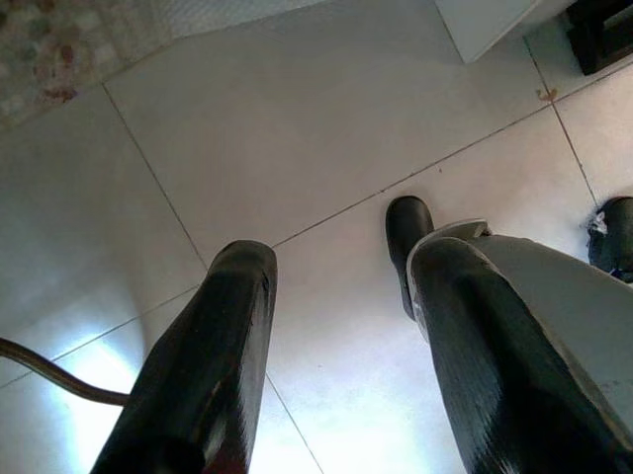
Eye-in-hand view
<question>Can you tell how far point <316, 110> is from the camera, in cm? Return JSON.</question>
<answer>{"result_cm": 60.4}</answer>
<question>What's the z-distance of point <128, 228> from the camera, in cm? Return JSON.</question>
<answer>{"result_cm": 64.9}</answer>
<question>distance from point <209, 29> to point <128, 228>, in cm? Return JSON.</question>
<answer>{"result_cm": 33.8}</answer>
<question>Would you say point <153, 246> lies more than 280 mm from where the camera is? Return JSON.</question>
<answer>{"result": true}</answer>
